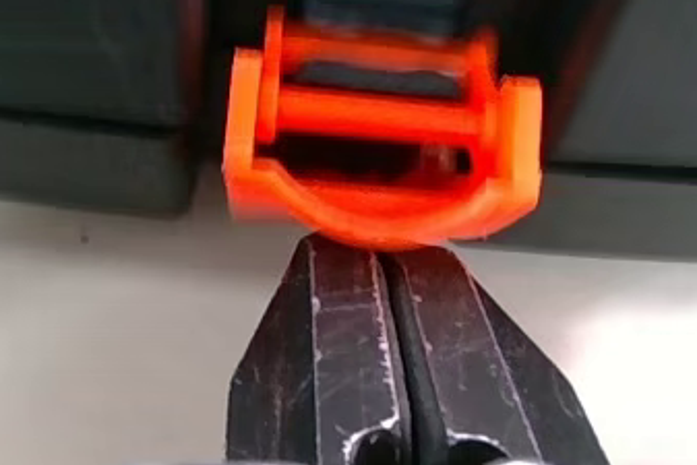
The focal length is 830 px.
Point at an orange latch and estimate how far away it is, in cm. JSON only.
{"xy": [466, 182], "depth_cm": 7.4}
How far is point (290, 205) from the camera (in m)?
0.074
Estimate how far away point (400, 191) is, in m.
0.075
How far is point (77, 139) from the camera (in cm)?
8.3
